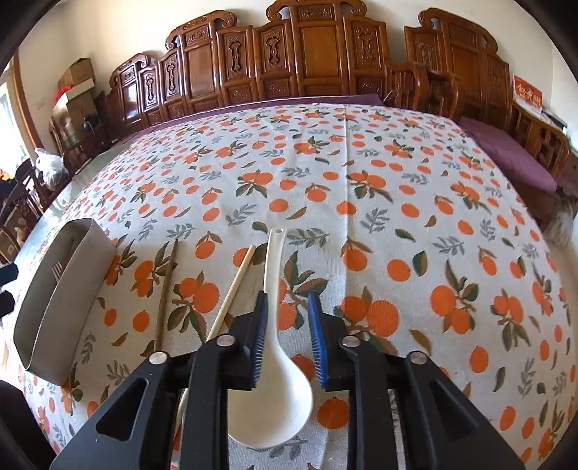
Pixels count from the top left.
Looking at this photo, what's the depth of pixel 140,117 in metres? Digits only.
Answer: 1.211
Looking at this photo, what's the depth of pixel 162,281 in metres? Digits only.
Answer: 0.185
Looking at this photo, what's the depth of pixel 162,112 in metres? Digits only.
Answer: 1.166
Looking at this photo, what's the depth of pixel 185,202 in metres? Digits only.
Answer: 0.262
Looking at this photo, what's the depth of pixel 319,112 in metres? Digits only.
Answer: 0.433
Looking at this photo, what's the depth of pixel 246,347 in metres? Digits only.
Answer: 0.077
